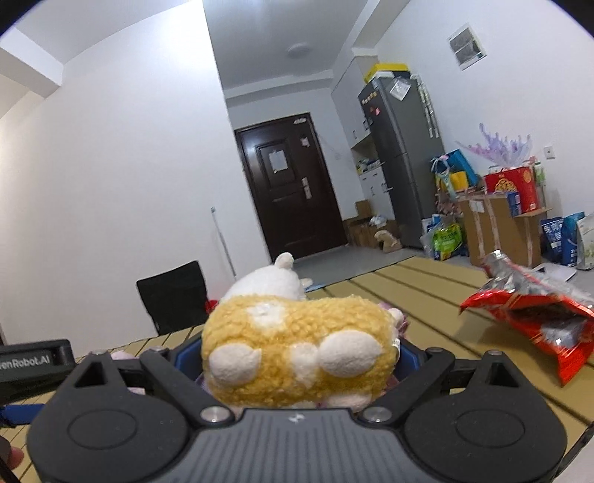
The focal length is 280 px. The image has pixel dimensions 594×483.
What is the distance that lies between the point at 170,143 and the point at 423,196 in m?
2.174

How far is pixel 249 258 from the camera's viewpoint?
173.7cm

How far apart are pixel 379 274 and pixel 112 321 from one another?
190.6 cm

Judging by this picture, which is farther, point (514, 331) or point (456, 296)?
point (456, 296)

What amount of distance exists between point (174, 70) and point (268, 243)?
280.7cm

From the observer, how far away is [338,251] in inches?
152.72

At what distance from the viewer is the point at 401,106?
2207 mm

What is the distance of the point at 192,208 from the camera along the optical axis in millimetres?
1647

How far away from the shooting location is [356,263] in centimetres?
297.5

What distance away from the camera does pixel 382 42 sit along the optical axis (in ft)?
7.790

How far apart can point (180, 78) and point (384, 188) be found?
2768 millimetres

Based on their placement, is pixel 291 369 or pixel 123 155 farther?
pixel 123 155

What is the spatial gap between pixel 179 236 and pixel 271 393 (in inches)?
69.21

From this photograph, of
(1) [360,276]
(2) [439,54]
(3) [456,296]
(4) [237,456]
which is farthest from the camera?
(2) [439,54]

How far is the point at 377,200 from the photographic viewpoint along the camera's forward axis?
3.740 metres

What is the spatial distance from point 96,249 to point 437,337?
206.0 cm

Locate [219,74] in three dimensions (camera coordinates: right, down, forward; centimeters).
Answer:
(-108.3, -266.4, 300.3)

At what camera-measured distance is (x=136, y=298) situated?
1659 millimetres

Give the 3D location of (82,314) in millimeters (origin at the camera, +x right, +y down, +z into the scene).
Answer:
(-1646, 352, 1603)

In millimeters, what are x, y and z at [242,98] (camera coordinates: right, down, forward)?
(-853, -2592, 3570)

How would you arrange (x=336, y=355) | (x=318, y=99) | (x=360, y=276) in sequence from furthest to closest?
1. (x=318, y=99)
2. (x=360, y=276)
3. (x=336, y=355)

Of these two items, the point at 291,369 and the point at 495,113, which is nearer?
the point at 291,369

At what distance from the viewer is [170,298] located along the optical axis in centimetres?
122.7
